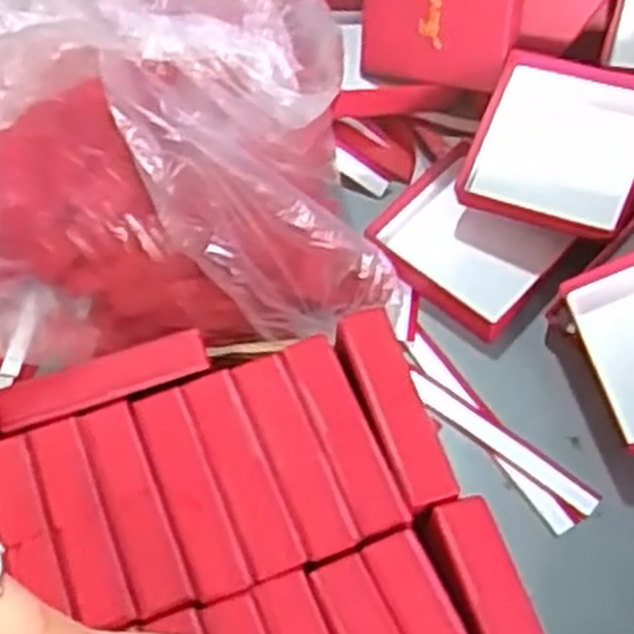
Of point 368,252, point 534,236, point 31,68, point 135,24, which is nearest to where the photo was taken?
point 135,24

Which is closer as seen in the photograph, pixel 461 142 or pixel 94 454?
pixel 94 454

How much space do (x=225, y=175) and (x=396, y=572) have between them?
0.611 feet

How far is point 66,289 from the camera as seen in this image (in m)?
0.526

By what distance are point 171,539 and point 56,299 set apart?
0.195 meters

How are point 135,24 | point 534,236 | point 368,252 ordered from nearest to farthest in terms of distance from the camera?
point 135,24, point 368,252, point 534,236

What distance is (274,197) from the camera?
44.7 centimetres

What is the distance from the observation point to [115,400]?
0.410m

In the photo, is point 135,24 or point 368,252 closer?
point 135,24

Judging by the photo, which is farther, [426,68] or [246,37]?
[426,68]

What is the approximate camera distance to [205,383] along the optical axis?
41.4 centimetres

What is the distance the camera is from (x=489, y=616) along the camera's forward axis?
36.3 centimetres

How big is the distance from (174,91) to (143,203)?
0.084m

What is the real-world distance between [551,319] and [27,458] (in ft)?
0.924

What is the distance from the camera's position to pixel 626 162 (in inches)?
21.36

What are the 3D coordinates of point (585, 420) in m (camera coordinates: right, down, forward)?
(0.141, 0.054, 0.514)

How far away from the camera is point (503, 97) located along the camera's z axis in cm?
57.5

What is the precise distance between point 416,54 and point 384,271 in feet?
0.556

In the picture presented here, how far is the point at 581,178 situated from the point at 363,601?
28.4 cm

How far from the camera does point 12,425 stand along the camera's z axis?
407 mm

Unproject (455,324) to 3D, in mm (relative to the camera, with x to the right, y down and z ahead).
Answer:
(75, 4, 534)

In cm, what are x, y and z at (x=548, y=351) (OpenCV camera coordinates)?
(12.5, 1.9, 53.3)

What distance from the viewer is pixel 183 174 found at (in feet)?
1.440
